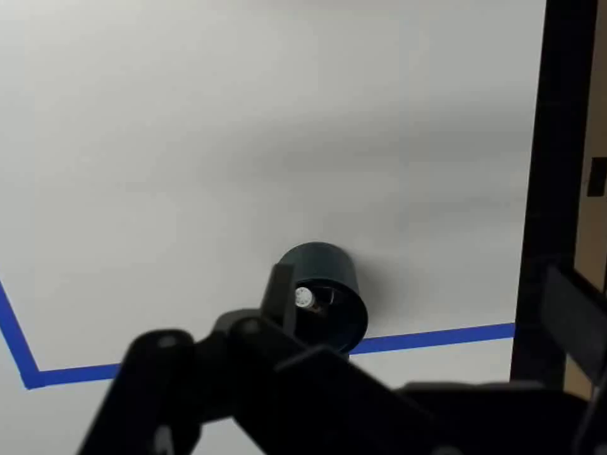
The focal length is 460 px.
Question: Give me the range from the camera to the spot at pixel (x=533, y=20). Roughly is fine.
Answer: 43 cm

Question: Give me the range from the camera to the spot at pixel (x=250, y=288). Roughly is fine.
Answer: 55 cm

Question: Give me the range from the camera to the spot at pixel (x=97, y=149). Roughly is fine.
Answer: 49 cm

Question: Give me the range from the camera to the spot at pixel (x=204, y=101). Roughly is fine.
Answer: 47 cm

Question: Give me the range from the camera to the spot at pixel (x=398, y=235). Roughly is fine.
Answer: 53 cm

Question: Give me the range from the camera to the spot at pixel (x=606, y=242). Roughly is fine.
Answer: 145 cm

